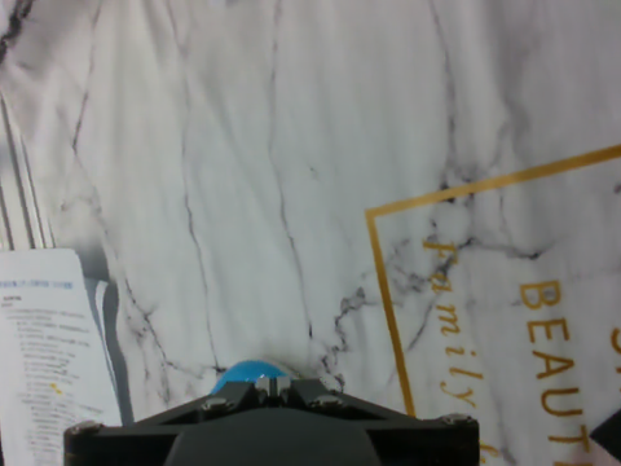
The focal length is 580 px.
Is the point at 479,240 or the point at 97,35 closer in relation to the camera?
the point at 479,240

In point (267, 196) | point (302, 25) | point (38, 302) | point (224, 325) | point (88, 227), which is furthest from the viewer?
point (38, 302)

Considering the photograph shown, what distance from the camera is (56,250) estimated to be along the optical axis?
52.7 cm

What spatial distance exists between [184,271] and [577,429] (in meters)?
0.276

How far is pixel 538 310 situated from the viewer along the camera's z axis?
29.6cm

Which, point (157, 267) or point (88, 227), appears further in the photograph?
point (88, 227)

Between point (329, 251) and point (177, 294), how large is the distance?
0.149 m

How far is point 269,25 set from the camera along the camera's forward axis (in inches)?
13.90

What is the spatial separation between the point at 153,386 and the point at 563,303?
33.7 cm

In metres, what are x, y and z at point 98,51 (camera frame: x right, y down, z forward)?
(-0.164, -0.141, 0.445)

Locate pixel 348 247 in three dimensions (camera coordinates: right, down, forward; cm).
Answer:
(2.3, 0.9, 35.2)

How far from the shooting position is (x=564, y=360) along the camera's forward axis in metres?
0.294

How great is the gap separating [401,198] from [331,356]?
0.115 m

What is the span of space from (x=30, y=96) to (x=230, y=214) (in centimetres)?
24.3

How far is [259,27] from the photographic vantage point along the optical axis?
0.358 m

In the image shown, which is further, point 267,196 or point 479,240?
point 267,196

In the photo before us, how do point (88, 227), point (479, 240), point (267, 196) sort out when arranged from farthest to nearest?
1. point (88, 227)
2. point (267, 196)
3. point (479, 240)

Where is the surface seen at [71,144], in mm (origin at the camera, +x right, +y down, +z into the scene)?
(-203, -76, 490)

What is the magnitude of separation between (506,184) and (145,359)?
1.089 ft

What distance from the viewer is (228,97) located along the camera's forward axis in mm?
383

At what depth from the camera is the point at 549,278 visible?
0.290m

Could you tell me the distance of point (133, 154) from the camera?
1.466 ft

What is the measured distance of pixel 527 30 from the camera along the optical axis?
0.901 ft
